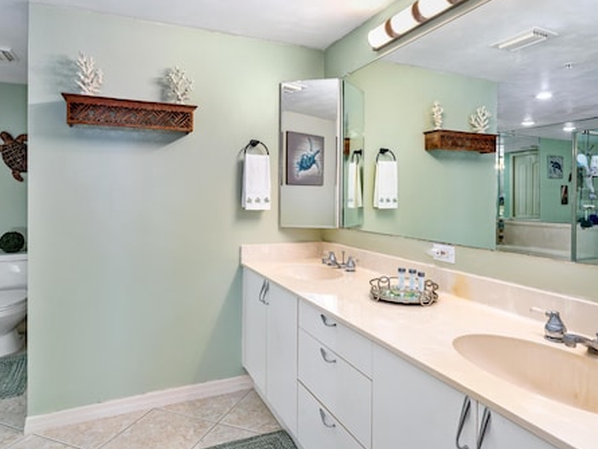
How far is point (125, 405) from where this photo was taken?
93.7 inches

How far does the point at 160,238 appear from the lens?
94.8 inches

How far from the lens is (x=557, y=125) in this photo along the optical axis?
1381 millimetres

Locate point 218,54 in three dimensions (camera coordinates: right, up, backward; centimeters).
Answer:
(-51, 108, -245)

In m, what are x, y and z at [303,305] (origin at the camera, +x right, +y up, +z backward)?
(0.02, -0.36, -1.79)

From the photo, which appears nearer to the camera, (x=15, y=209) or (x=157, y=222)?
(x=157, y=222)

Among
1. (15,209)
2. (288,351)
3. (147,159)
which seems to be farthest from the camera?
(15,209)

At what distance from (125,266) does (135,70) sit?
115 centimetres

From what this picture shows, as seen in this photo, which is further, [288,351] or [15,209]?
[15,209]

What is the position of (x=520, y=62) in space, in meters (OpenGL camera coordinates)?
(0.84, 0.61, -1.49)

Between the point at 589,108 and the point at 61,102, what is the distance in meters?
2.41

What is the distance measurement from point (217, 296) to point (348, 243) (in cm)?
92

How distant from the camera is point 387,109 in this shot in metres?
2.16

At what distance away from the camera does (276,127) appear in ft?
8.67

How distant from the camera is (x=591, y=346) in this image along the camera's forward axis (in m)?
1.14

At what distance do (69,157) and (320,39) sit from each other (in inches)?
67.0

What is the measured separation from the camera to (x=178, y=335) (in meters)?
2.50

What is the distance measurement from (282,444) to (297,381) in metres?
0.48

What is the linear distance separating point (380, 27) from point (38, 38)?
5.99 ft

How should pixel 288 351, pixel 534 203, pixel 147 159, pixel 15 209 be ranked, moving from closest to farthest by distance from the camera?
pixel 534 203
pixel 288 351
pixel 147 159
pixel 15 209

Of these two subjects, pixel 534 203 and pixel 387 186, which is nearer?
pixel 534 203

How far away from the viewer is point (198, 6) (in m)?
2.10

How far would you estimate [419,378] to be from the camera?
3.59 ft
